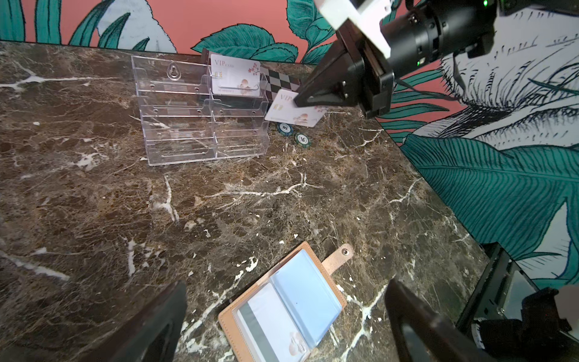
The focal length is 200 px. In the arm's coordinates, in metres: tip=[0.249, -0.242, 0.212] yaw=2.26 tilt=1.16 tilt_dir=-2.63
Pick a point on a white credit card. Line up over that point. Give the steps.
White credit card: at (284, 112)
Where the gripper would land: (221, 324)
Gap right in the picture ≈ 0.029 m
Gap up in the picture ≈ 0.219 m
Picture right, in the arm's axes = (cos(yaw), sin(yaw)) = (cos(2.26), sin(2.26)) = (-0.636, 0.772)
Picture up, in the arm's axes = (-sin(yaw), cos(yaw)) = (-0.772, -0.636)
Move = gap right × picture right + gap up × picture up = 0.029 × (-0.636, 0.772) + 0.219 × (-0.772, -0.636) = (-0.188, -0.117) m
Target = tip + move = (0.249, -0.242) + (-0.188, -0.117) = (0.061, -0.359) m
Length of the move = √((-0.188)² + (-0.117)²) = 0.221 m
Lined up before the move (within 0.02 m)? 0.221 ≥ 0.02, so no
